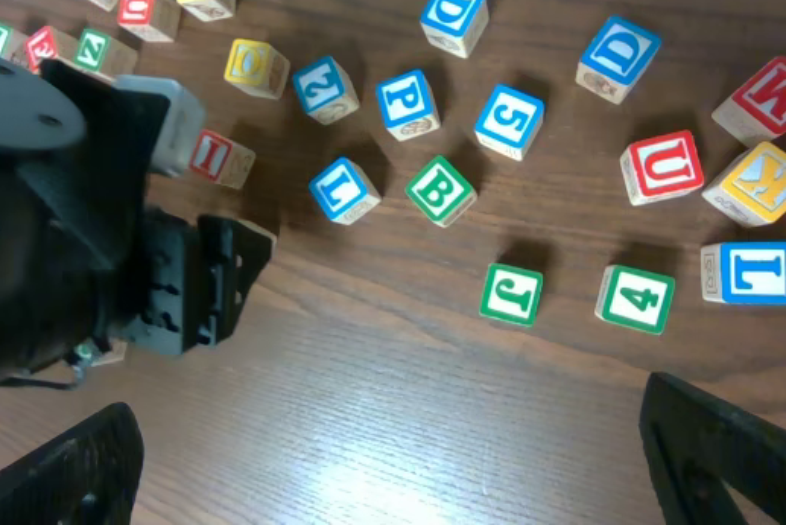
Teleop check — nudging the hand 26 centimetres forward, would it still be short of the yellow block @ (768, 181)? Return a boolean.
false
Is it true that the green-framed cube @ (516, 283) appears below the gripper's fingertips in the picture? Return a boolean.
false
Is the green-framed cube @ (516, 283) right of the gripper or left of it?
right
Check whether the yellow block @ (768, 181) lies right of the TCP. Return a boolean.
true
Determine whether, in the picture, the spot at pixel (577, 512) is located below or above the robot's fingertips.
below
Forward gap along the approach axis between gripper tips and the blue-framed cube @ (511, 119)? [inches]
8.4 inches
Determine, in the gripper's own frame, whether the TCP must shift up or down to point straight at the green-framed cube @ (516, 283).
down
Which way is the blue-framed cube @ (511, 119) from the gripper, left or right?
right
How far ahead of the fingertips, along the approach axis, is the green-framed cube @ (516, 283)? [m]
0.170 metres
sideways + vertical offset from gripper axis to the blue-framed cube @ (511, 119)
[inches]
3.0 inches right / 0.9 inches up
